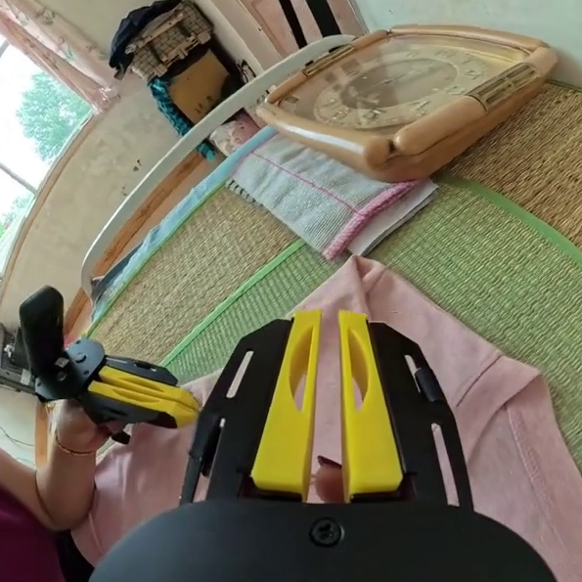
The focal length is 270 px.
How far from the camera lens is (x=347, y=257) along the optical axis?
0.289m

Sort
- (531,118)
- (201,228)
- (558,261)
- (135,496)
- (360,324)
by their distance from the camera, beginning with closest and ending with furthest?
(360,324), (558,261), (531,118), (135,496), (201,228)

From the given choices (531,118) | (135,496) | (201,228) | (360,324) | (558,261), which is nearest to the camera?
(360,324)

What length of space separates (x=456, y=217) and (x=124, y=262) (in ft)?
2.445

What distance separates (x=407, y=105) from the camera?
0.957 feet

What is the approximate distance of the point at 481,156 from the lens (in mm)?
246

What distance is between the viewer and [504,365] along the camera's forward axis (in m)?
0.154

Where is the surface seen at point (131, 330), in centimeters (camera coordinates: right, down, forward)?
(-31.5, 6.9, 49.2)

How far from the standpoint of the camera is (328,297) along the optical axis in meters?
0.271

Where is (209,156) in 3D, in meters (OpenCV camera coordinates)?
(-0.634, -1.028, 1.951)

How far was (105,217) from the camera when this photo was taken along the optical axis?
7.754 ft

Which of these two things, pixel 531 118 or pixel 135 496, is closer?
pixel 531 118

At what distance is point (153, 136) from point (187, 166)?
1.432 feet

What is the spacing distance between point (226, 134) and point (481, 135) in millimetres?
1766

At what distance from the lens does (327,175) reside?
13.35 inches

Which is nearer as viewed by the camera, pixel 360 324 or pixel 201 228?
pixel 360 324

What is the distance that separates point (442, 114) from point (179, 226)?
509 millimetres

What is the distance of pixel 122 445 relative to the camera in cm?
36.0

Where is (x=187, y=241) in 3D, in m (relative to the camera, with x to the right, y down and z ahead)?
(-0.198, -0.096, 0.508)

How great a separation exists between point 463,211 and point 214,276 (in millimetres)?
340

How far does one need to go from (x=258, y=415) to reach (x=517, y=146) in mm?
368

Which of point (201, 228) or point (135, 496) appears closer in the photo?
point (135, 496)

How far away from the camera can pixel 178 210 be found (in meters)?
0.593
